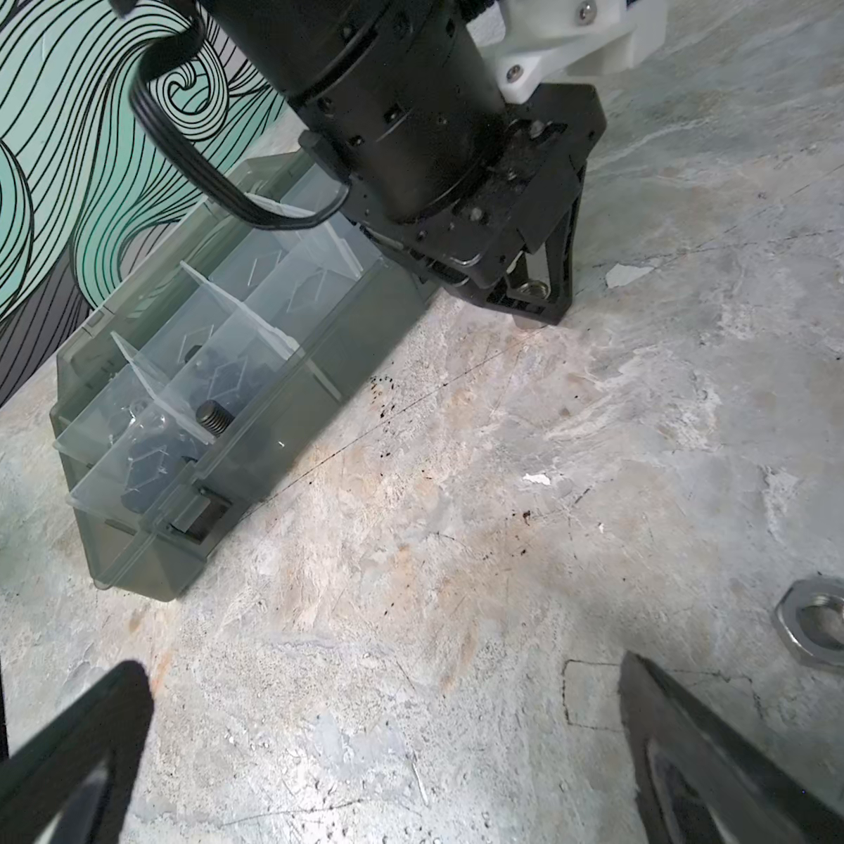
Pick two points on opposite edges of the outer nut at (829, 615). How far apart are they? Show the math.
Physical span ≈ 2.4 cm
Edge pixels: (820, 667), (836, 579)
Apparent span = √((836 - 820)² + (667 - 579)²) = 89 px
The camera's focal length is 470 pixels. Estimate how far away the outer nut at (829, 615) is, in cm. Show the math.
Distance = focal length × physical span / apparent span = 470 × 2.4 / 89 = 12.7 cm
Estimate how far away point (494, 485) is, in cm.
21.3
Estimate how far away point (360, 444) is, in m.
0.264
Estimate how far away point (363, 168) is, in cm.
15.8
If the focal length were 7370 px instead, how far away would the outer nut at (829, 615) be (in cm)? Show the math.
Distance = focal length × physical span / apparent span = 7370 × 2.4 / 89 = 198.7 cm
